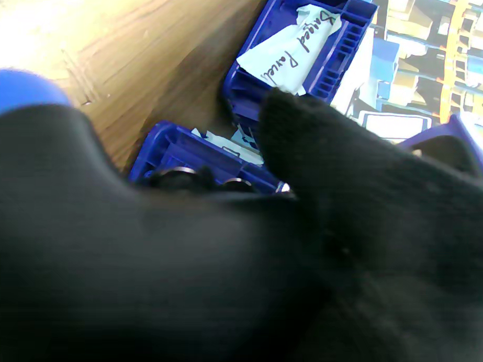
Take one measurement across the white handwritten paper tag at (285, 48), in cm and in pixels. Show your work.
Actual size ~ 12.1 cm
Edge pixels: (267, 83), (309, 4)
Size in the image = sqrt((309 - 267)**2 + (83 - 4)**2) = 89 px
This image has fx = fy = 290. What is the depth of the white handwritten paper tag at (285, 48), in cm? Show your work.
Distance = focal length * actual size / size in the image = 290 * 12.1 / 89 = 39.4 cm
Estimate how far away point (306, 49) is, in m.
0.379
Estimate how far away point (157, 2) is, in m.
0.221
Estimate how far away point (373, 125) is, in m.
0.660
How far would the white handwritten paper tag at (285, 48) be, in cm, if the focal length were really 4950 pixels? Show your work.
Distance = focal length * actual size / size in the image = 4950 * 12.1 / 89 = 673.0 cm
